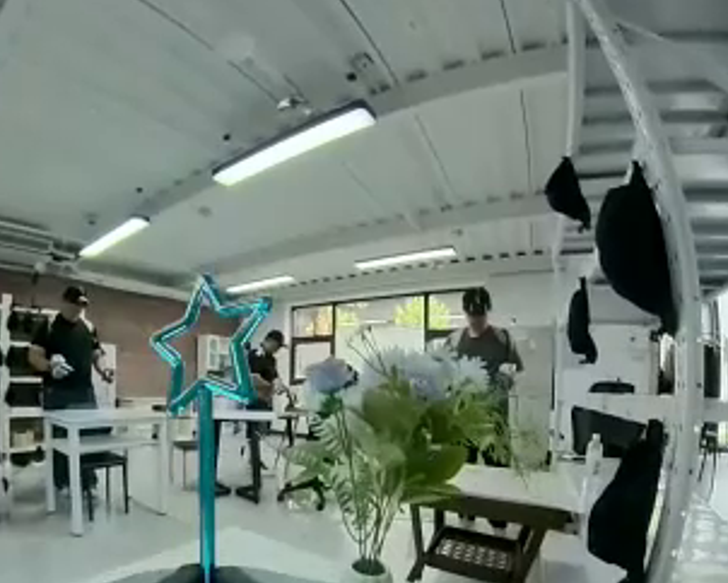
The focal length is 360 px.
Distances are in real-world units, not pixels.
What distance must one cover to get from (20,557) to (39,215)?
396.9cm

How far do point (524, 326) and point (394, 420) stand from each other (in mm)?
6075

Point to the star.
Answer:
(208, 343)

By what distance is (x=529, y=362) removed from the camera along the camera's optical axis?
18.765 ft

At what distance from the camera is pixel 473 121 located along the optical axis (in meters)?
3.289

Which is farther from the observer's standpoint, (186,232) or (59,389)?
(186,232)

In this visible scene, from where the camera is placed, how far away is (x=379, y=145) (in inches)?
139.78

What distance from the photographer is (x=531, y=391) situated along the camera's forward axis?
5587 mm

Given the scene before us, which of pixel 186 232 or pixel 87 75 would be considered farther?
pixel 186 232

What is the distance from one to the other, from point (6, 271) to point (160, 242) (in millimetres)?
2305

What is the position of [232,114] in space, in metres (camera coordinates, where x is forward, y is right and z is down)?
(2.804, -0.926, -1.460)

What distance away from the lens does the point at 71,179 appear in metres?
2.956

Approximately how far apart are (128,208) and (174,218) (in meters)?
0.645

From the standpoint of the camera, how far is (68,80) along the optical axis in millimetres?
1947

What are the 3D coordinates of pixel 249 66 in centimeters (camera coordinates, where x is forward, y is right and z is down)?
(238.6, -64.3, -157.9)

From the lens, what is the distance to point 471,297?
2726 mm

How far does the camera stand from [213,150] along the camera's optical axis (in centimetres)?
318.1

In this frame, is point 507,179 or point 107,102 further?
point 507,179
